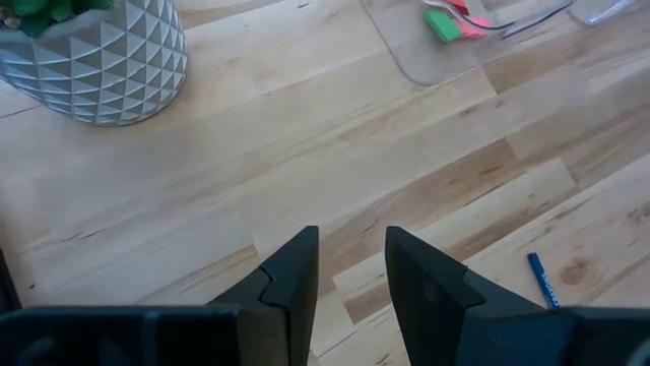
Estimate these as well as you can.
Question: With depth measured from the camera, does `depth(the pink eraser located at 472,32) < depth(the plant located at 23,15)` hold?
[1] no
[2] yes
Answer: [1]

Question: Is the plant located at 23,15 in the direction the gripper goes when it moves right in the camera image?
[1] yes
[2] no
Answer: [2]

Question: Poking the plant located at 23,15 so it drifts toward the pink eraser located at 472,32: right or left side, as the camera sees it?
[1] right
[2] left
Answer: [2]

Question: Making a collage where they overlap and the real depth order is kept, which of the pink eraser located at 472,32 or the plant located at 23,15 goes behind?
[1] the plant
[2] the pink eraser
Answer: [2]

